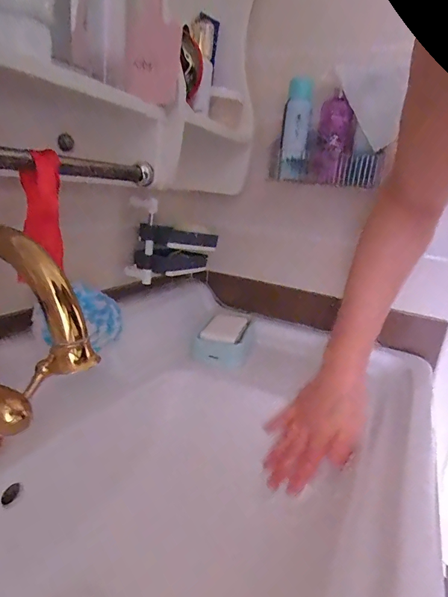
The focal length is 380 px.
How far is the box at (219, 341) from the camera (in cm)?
63.5
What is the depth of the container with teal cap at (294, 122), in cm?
60.1
